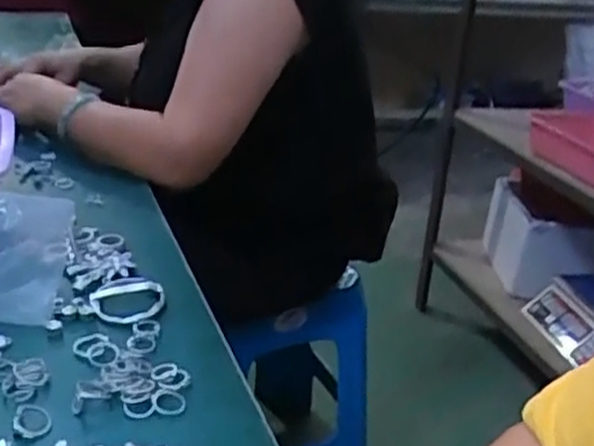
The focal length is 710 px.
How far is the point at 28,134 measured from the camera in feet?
2.819

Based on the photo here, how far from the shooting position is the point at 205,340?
546 millimetres

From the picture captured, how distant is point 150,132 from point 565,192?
3.379 feet

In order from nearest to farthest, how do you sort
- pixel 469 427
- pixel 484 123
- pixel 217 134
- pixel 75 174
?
pixel 75 174, pixel 217 134, pixel 484 123, pixel 469 427

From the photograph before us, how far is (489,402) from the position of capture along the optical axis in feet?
5.522

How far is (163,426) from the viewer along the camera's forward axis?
18.11 inches

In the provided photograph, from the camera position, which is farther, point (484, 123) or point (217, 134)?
point (484, 123)

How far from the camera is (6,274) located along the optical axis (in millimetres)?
594

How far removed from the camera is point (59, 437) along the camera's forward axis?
1.459ft

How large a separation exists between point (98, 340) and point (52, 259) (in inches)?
5.12

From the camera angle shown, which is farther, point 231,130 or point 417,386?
point 417,386

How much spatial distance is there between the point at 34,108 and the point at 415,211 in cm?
146.4

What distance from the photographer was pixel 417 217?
2.155m

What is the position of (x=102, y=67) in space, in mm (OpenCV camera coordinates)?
(-260, -207, 954)

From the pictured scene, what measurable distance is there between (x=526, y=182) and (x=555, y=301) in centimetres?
27.3

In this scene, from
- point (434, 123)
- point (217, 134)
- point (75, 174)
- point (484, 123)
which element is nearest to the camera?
point (75, 174)

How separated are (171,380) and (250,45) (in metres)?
0.445

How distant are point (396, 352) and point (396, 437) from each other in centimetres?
22.2

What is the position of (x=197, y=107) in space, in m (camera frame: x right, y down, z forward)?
(-0.115, -0.134, 0.826)

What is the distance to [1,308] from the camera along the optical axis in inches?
22.14

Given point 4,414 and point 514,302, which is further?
point 514,302

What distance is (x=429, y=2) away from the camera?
1355mm

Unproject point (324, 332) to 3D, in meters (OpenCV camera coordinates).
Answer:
(0.042, 0.169, 1.097)
